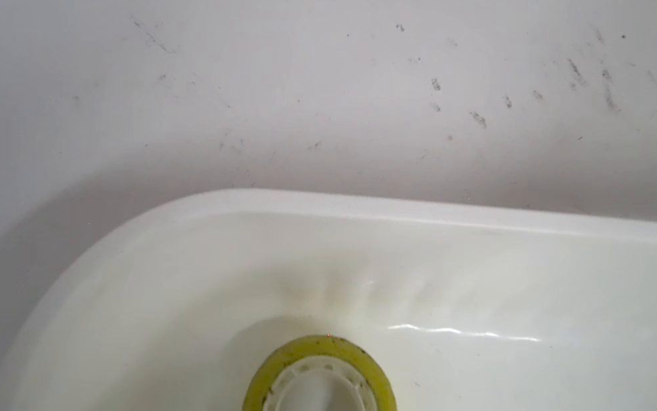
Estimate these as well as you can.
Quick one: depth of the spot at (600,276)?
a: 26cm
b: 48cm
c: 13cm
c: 13cm
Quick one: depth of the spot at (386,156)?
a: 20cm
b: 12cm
a: 20cm
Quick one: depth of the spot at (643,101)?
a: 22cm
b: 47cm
a: 22cm
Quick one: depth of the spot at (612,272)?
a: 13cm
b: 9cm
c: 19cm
a: 13cm
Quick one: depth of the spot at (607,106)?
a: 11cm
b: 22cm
b: 22cm
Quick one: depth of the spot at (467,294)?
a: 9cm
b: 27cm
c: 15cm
c: 15cm
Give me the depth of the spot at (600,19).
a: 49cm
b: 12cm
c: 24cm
c: 24cm
